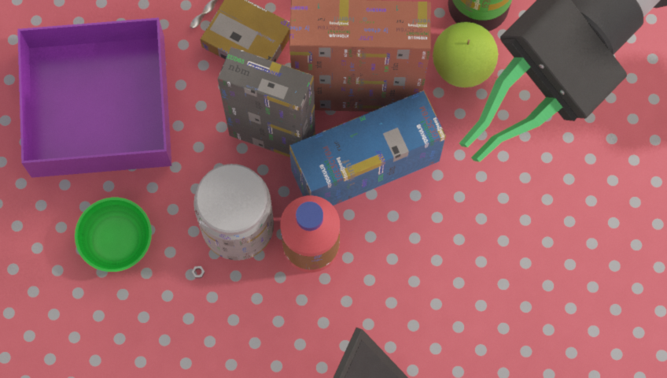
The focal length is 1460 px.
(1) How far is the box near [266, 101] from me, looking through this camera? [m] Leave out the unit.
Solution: 1.58
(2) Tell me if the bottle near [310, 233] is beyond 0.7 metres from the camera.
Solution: yes
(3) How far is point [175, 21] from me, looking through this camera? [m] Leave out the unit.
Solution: 1.80
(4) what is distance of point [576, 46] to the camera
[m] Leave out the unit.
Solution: 1.39
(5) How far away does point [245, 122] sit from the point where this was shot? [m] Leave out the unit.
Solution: 1.68
